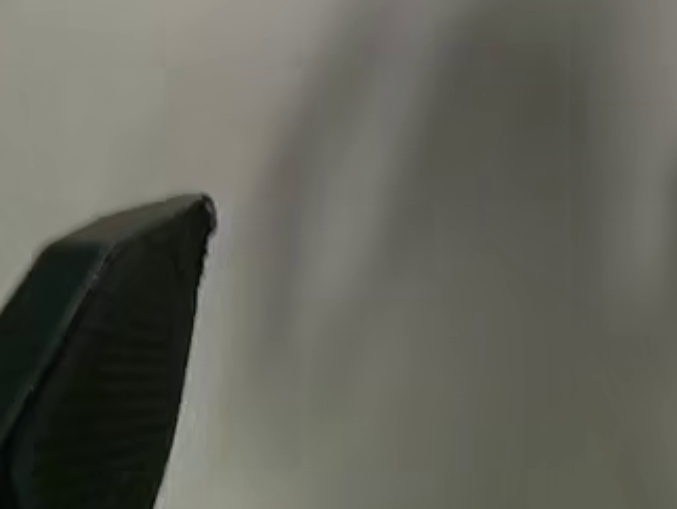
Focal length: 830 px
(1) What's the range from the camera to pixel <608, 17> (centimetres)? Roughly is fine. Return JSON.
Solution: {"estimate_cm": 16}
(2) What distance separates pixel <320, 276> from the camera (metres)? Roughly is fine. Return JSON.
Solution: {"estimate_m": 0.16}
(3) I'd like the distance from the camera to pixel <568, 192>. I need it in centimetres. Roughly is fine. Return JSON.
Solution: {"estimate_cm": 15}
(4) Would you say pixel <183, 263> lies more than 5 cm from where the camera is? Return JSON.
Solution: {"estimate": true}
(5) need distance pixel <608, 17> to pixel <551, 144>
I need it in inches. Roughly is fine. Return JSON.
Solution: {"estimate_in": 1}
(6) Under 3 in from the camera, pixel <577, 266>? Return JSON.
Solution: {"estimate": false}
